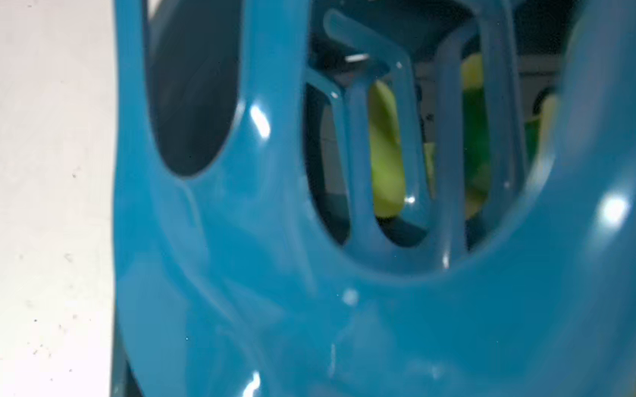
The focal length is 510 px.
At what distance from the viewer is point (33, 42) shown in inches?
9.12

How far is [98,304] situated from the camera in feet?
0.70

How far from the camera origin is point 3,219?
0.23 metres

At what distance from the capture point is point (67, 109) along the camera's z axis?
224 millimetres

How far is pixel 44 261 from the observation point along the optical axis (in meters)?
0.22

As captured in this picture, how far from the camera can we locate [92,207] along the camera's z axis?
0.22 metres

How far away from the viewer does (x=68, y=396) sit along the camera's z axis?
8.35 inches

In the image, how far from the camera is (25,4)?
23.5cm

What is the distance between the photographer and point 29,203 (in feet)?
0.74
